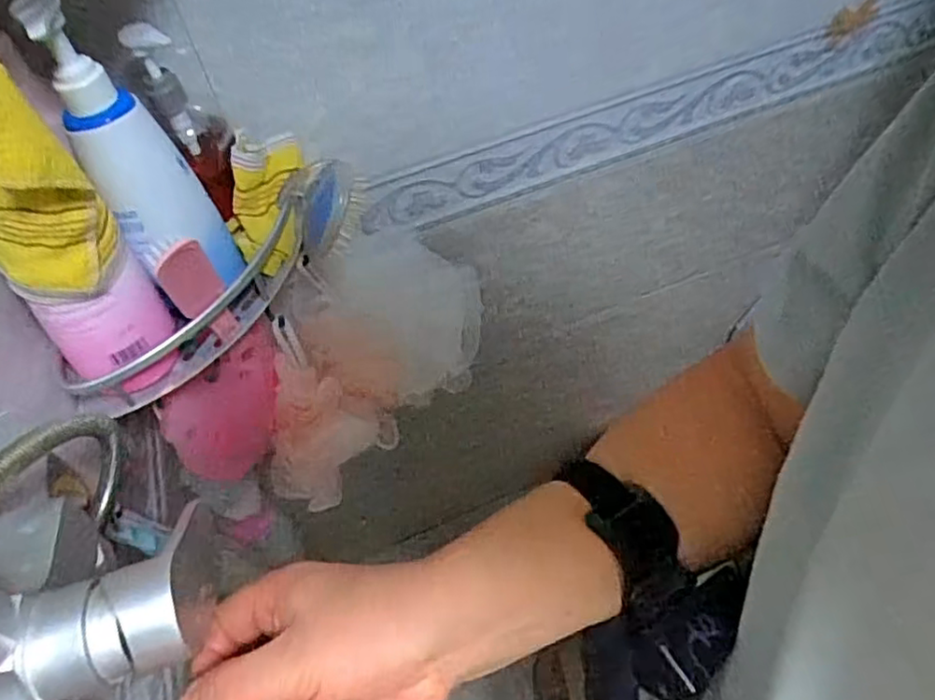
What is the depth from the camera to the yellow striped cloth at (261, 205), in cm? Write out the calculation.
Edges: (276, 135), (270, 277)
True span across the view ≈ 10.8 cm
Span in the image = √((276 - 270)² + (277 - 135)²) = 142 px
Focal length ≈ 640 px
Distance from the camera = focal length × true span / span in the image = 640 × 10.8 / 142 = 48.7 cm
